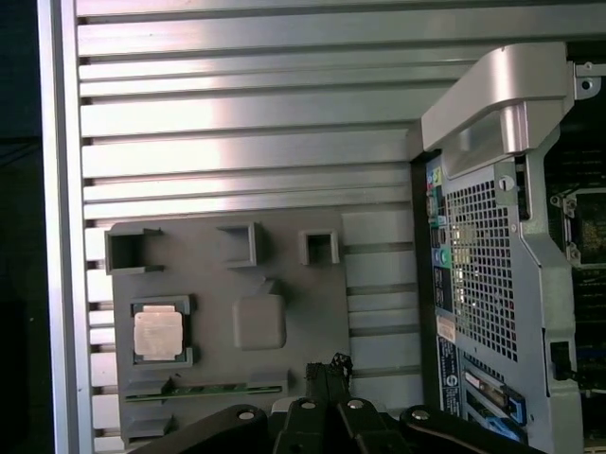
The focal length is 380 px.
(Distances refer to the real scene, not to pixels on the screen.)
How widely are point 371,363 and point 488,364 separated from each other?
127 millimetres

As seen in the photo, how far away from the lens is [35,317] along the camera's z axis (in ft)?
3.866

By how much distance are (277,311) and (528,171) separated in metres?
0.162

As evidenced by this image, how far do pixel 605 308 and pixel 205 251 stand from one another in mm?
374

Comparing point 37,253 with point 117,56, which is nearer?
point 117,56

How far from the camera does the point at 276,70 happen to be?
0.366 m

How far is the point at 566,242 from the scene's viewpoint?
342 millimetres

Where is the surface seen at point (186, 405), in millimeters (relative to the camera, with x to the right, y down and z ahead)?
(-108, 162, 348)

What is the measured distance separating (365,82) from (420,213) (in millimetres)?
139

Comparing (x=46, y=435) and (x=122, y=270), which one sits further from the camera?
(x=46, y=435)

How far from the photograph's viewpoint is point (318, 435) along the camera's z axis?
93 mm

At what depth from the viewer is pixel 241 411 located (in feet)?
0.352

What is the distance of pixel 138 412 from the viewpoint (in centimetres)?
34.7

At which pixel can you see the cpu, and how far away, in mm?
(158, 333), 335 mm

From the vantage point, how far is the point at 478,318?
0.264m

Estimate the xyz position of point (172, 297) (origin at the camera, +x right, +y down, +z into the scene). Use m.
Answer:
(-0.117, 0.059, 0.340)

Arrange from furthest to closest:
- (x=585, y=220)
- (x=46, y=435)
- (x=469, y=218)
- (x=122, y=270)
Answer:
(x=46, y=435), (x=585, y=220), (x=122, y=270), (x=469, y=218)

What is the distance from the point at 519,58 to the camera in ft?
0.645
